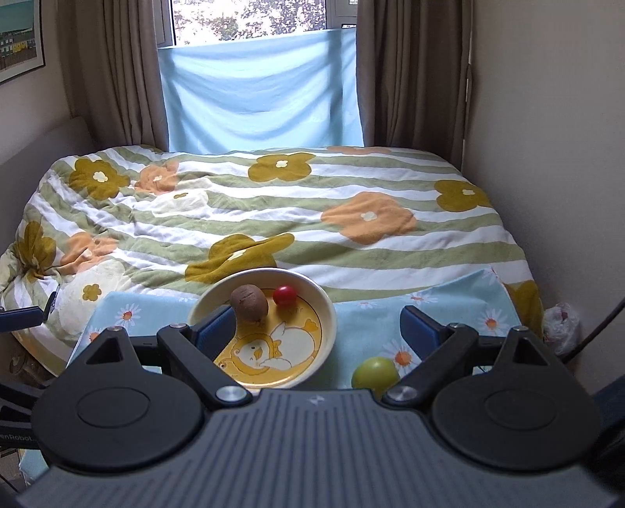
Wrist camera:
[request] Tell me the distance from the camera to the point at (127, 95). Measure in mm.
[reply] 1199
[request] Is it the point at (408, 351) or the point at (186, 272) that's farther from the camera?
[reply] point at (186, 272)
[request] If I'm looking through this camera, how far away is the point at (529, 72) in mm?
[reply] 690
